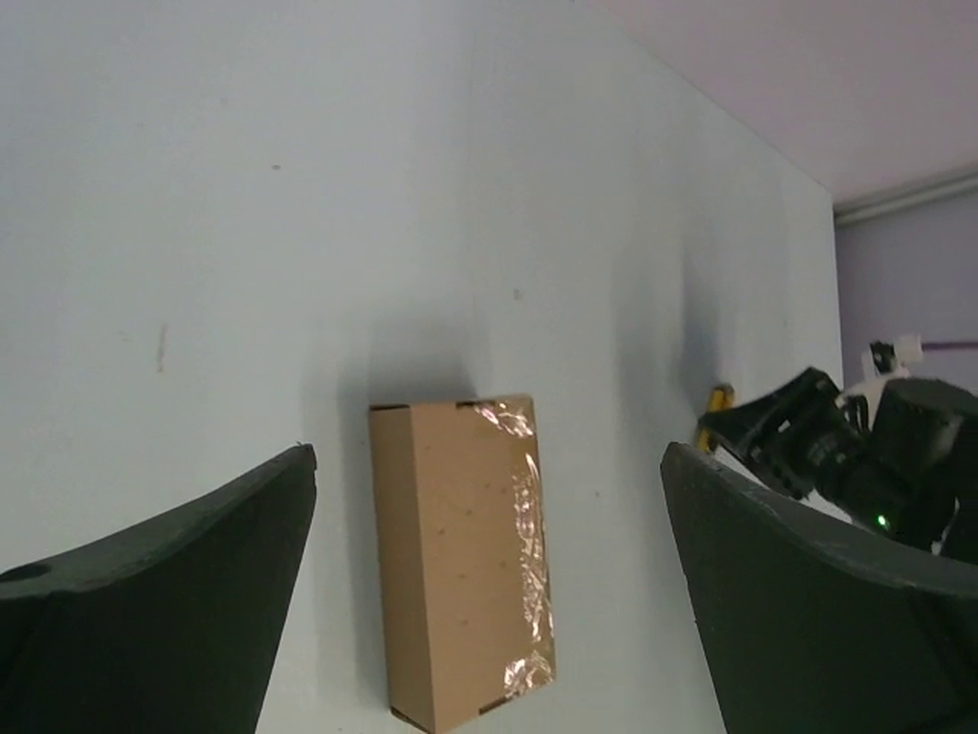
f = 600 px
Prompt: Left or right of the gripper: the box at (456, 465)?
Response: The answer is left.

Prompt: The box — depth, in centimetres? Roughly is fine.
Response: About 35 centimeters.

